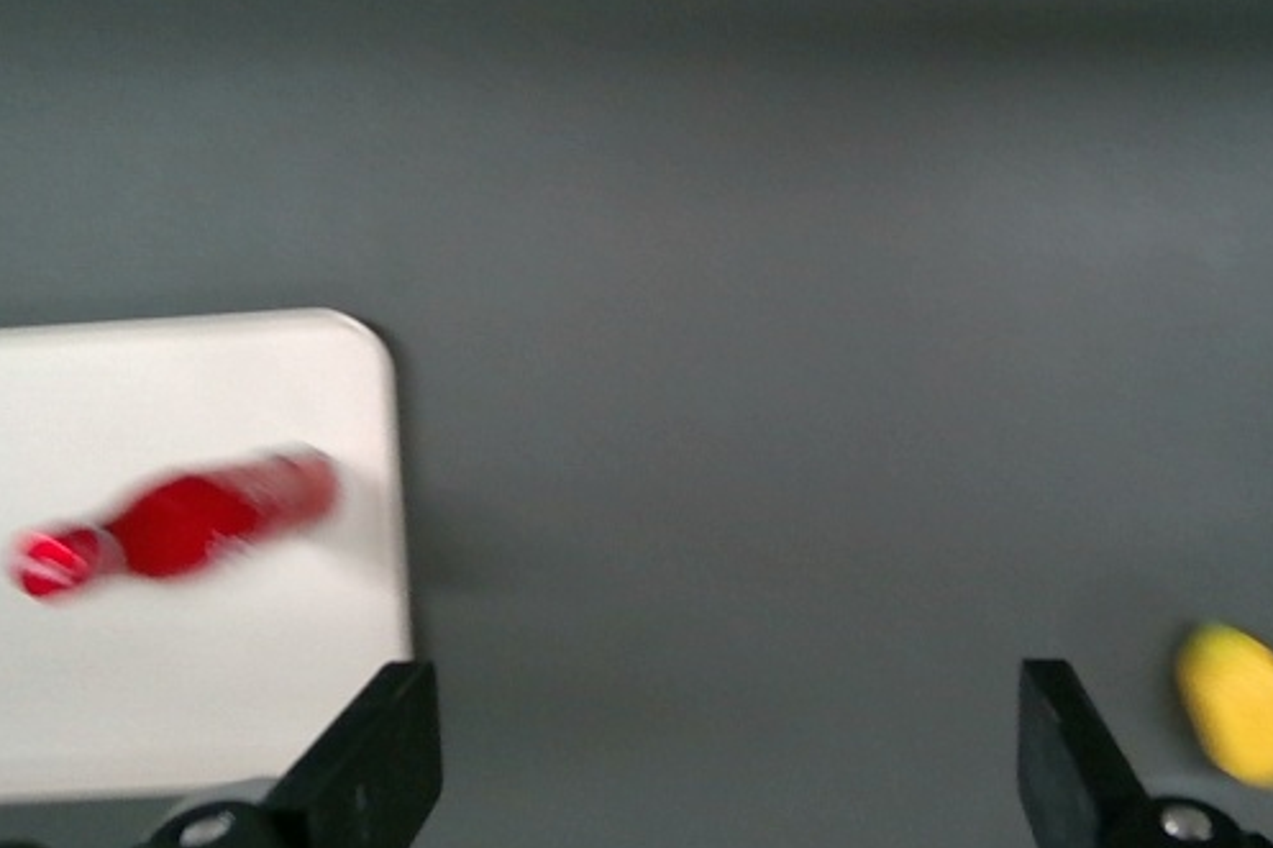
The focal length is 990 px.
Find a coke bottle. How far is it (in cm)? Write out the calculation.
Location: (185, 518)
Opposite edges: (157, 482), (193, 569)
Size in pixels = √((193 − 157)² + (569 − 482)²) = 94 px
Physical size ≈ 4.3 cm
Distance from the camera = focal length × physical size / size in pixels = 990 × 4.3 / 94 = 45.3 cm
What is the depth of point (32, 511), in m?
0.563
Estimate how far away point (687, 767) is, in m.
0.555
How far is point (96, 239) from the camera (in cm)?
56.5
